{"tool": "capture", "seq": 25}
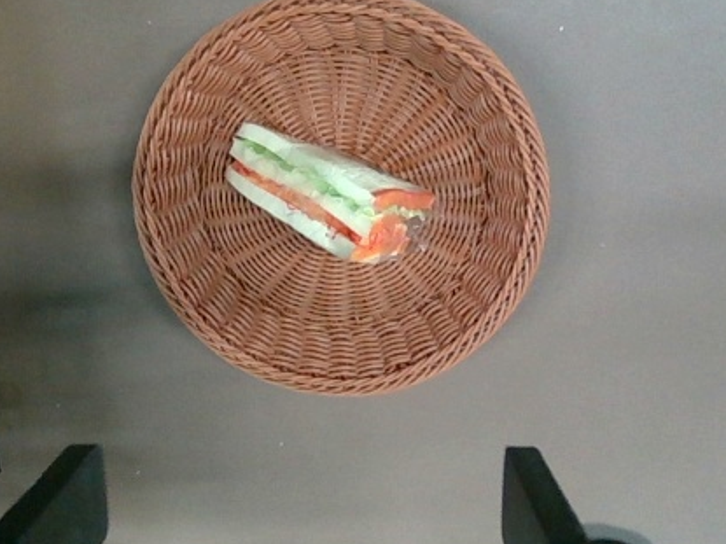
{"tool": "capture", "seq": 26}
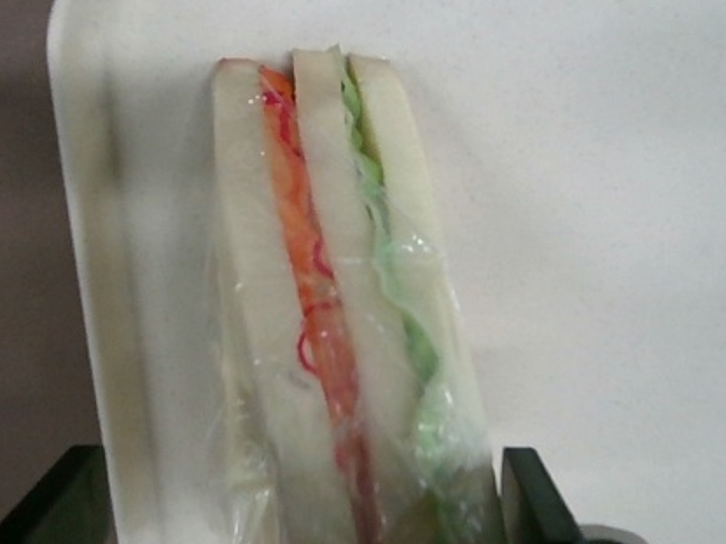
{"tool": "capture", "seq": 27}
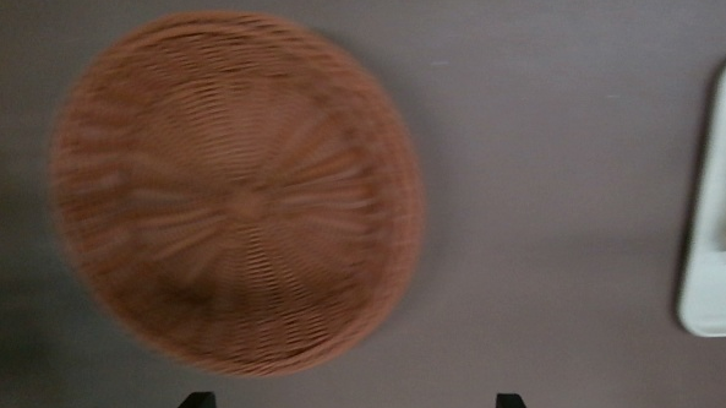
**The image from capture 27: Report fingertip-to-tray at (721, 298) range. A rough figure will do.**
Approximately 44 cm.

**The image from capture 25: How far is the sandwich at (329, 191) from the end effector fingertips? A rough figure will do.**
Approximately 28 cm.

